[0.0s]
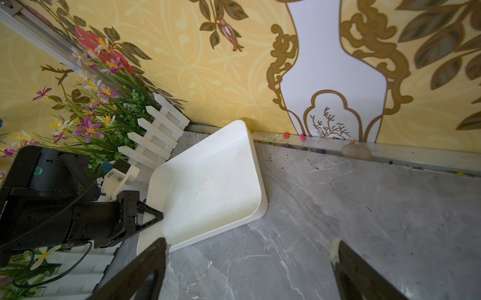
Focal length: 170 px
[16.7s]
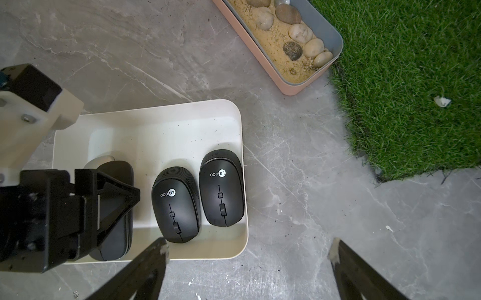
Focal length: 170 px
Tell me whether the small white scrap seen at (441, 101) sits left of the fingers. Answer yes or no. No.
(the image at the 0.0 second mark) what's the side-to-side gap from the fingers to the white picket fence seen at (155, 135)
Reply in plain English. Best guess: 236 millimetres to the left.
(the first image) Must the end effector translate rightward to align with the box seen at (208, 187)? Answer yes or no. No.
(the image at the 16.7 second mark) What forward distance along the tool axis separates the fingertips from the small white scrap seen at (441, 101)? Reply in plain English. Roughly 154 millimetres ahead of the tips.
